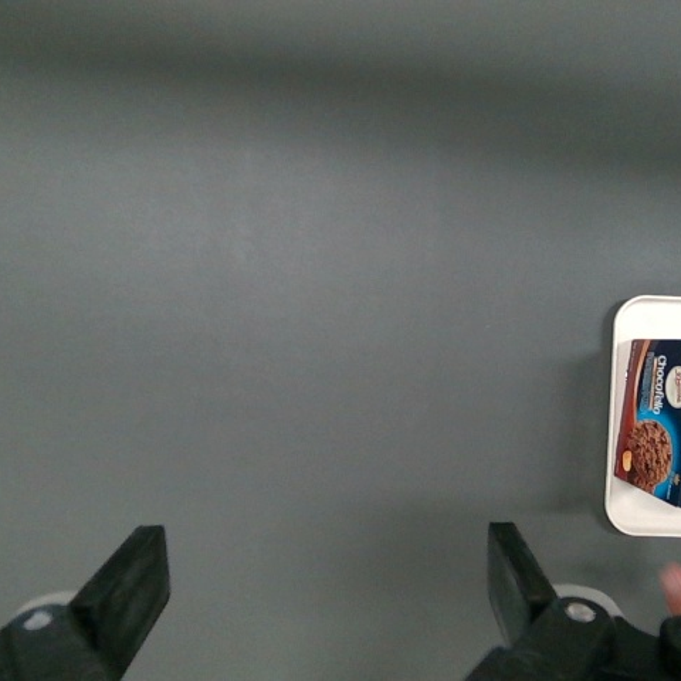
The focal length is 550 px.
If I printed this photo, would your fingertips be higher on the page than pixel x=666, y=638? Yes.
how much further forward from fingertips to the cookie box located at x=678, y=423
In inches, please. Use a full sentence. To be level with the cookie box located at x=678, y=423, the gripper must still advance 12.6 in.
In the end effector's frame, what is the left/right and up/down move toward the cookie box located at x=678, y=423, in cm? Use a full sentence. The alignment correction needed for the cookie box located at x=678, y=423 in the tool frame is 29.8 cm right and 7.0 cm down.
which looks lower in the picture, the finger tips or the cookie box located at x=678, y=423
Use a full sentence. In the picture, the finger tips appear lower than the cookie box located at x=678, y=423.
